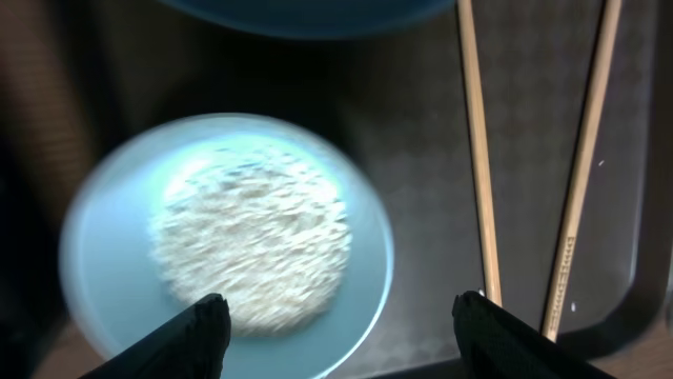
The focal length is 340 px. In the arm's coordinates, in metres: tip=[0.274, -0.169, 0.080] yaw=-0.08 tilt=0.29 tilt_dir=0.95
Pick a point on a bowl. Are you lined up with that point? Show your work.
Bowl: at (122, 303)
Spot straight below the gripper: (314, 229)
Offset right in the image ≈ -0.080 m
Offset up in the image ≈ -0.023 m
Image right, in the arm's axes = (cos(yaw), sin(yaw)) = (cos(-0.08), sin(-0.08)) = (0.997, -0.080)
Image up, in the arm's axes = (-sin(yaw), cos(yaw)) = (0.080, 0.997)
Move = offset right · image right + offset up · image up = -0.080 · (0.997, -0.080) + (-0.023) · (0.080, 0.997) = (-0.082, -0.017) m
New position = tip + move = (0.274, -0.169) + (-0.082, -0.017) = (0.192, -0.186) m
Distance to move = √((-0.082)² + (-0.017)²) = 0.084 m
Lined up (within 0.02 m)? 0.084 ≥ 0.02, so no
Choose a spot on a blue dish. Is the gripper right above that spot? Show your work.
Blue dish: at (288, 19)
Spot straight below the gripper: (314, 229)
Offset right in the image ≈ -0.010 m
Offset up in the image ≈ 0.088 m
Image right, in the arm's axes = (cos(yaw), sin(yaw)) = (cos(-0.08), sin(-0.08)) = (0.997, -0.080)
Image up, in the arm's axes = (-sin(yaw), cos(yaw)) = (0.080, 0.997)
Move = offset right · image right + offset up · image up = -0.010 · (0.997, -0.080) + 0.088 · (0.080, 0.997) = (-0.003, 0.089) m
New position = tip + move = (0.274, -0.169) + (-0.003, 0.089) = (0.271, -0.080) m
Distance to move = √((-0.003)² + 0.089²) = 0.089 m
Lined up (within 0.02 m)? 0.089 ≥ 0.02, so no
